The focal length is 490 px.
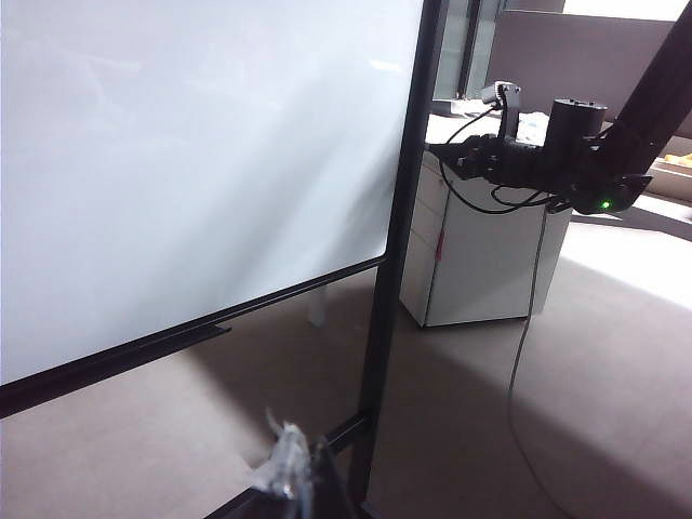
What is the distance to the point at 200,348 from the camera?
1684mm

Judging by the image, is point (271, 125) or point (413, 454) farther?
point (413, 454)

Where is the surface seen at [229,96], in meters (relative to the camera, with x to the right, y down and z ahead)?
(-0.123, -0.161, 0.482)

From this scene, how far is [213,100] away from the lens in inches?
18.52

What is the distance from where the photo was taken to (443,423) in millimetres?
1403

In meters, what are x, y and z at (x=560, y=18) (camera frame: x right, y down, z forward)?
(0.638, -0.752, 1.534)

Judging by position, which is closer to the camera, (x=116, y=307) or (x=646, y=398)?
(x=116, y=307)

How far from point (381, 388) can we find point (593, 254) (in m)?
2.161

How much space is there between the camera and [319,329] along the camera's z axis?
1.867 meters

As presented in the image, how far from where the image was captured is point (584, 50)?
4.907ft

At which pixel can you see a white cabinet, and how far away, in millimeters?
(476, 260), 1700 millimeters

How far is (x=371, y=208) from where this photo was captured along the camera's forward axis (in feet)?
2.356

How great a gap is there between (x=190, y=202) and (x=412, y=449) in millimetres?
1037

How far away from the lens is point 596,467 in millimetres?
1305

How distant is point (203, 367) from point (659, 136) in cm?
143.7

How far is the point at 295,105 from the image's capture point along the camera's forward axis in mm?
545

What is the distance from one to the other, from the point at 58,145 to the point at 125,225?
0.294 ft
